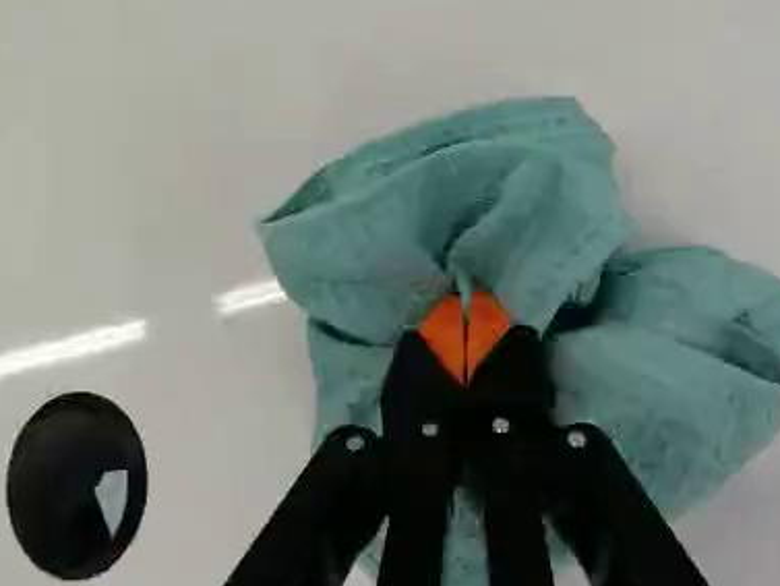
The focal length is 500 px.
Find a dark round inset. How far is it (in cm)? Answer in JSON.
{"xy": [75, 485], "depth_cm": 23.7}
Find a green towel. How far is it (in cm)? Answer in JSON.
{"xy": [495, 199], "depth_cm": 17.3}
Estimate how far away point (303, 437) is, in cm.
21.9
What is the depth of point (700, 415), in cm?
15.8
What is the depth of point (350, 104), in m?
0.243
